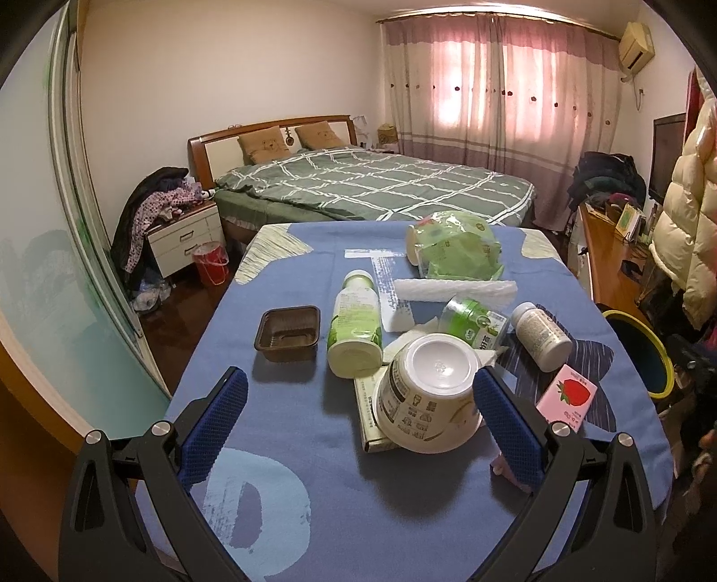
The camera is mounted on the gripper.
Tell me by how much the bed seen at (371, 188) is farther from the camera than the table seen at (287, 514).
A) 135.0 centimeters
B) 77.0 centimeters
A) 135.0 centimeters
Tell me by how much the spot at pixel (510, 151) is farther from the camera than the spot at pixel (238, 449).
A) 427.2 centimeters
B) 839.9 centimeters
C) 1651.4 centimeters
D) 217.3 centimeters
D) 217.3 centimeters
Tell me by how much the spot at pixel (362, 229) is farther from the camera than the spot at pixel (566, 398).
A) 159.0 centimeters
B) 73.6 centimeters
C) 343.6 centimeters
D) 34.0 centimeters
D) 34.0 centimeters
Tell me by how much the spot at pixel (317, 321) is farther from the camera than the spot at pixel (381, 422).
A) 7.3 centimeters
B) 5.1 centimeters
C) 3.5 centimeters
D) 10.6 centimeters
D) 10.6 centimeters
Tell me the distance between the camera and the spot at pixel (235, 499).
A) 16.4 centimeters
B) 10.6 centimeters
A) 16.4 centimeters
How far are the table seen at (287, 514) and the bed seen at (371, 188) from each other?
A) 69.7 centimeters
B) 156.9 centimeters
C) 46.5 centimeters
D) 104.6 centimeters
B) 156.9 centimeters
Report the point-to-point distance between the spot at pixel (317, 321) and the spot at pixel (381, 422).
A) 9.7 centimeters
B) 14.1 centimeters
B) 14.1 centimeters
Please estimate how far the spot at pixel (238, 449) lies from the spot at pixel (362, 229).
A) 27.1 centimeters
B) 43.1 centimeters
B) 43.1 centimeters
